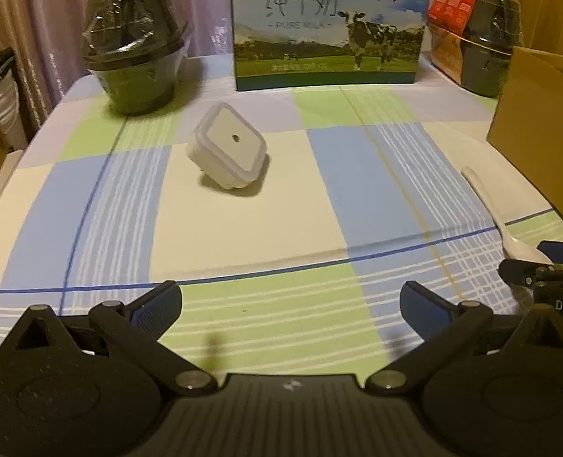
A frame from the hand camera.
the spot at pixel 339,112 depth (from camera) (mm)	379
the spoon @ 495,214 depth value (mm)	262
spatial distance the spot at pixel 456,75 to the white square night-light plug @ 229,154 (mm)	428
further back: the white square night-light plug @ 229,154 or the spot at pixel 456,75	spot at pixel 456,75
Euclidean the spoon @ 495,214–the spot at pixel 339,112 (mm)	216
